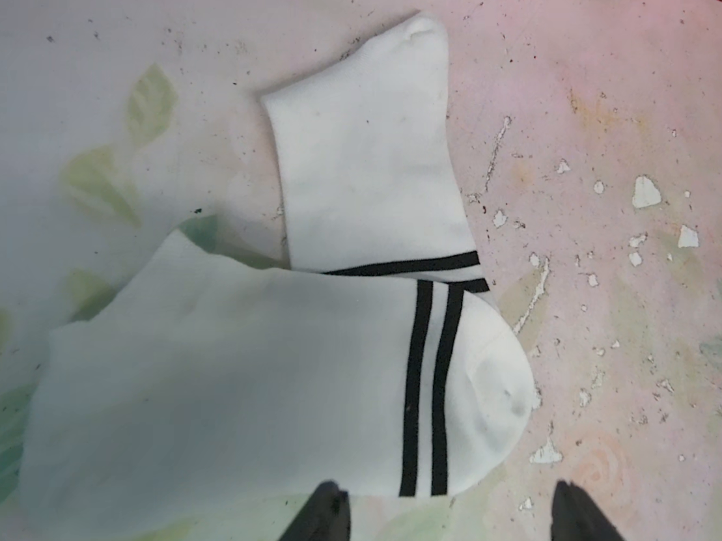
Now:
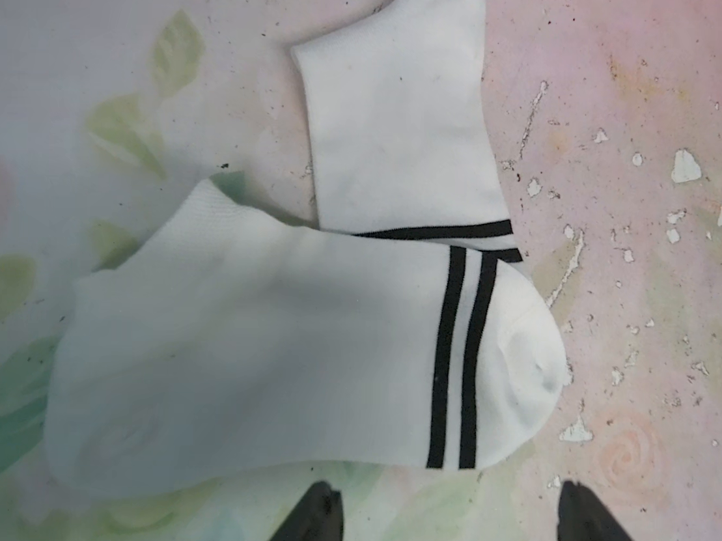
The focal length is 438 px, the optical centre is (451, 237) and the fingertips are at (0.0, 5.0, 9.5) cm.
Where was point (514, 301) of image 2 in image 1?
[481, 330]
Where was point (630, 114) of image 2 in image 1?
[591, 145]
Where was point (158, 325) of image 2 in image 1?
[131, 371]
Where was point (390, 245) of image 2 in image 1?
[359, 282]
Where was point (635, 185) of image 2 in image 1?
[597, 212]
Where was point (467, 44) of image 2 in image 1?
[430, 86]
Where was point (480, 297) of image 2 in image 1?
[447, 328]
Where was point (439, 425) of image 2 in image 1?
[411, 454]
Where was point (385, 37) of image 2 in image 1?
[352, 83]
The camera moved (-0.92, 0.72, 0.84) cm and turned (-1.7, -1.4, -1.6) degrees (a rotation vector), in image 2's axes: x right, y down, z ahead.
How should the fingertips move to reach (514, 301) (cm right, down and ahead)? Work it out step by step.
Match in image 1: (481, 330)
Lens distortion: small
Corrected for the turn = (481, 330) rotated by (1.7, 1.4, 1.6) degrees = (489, 318)
Disparity in x = 489 - 514 = -25 px
Pixels from centre = 489 - 451 = 38 px
Depth = (focal length · move right - pixels from centre · move ahead) / disparity = (438 · (-0.92) - 38 · 0.84) / (-25) = (-402.96 - 31.92) / (-25) = -434.88 / (-25) = 17.4 cm
Right of the camera = (x - centre x) · depth / focal length = (514 - 451) · 17.4 / 438 = 2.5 cm
Down from the camera = (y - centre y) · depth / focal length = (301 - 237) · 17.4 / 438 = 2.5 cm
Offset = (right, down, depth) - fingertips = (2.5, 2.5, 17.4) - (0.0, 5.0, 9.5) = (2.5, -2.5, 7.9) cm
Would the fingertips close on that exact spot? no
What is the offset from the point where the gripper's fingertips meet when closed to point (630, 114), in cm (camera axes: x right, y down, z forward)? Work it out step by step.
Match in image 1: (591, 145)
Lens distortion: small
Corrected for the turn = (591, 145) rotated by (1.7, 1.4, 1.6) degrees = (607, 135)
Disparity in x = 607 - 630 = -23 px
Pixels from centre = 607 - 451 = 156 px
Depth = (focal length · move right - pixels from centre · move ahead) / disparity = (438 · (-0.92) - 156 · 0.84) / (-23) = (-402.96 - 131.04) / (-23) = -534 / (-23) = 23.2 cm
Right of the camera ≈ 9.5 cm
Down from the camera ≈ -6.1 cm
Offset = (right, down, depth) - fingertips = (9.5, -6.1, 23.2) - (0.0, 5.0, 9.5) = (9.5, -11.1, 13.7) cm
Would the fingertips close on that exact spot? no
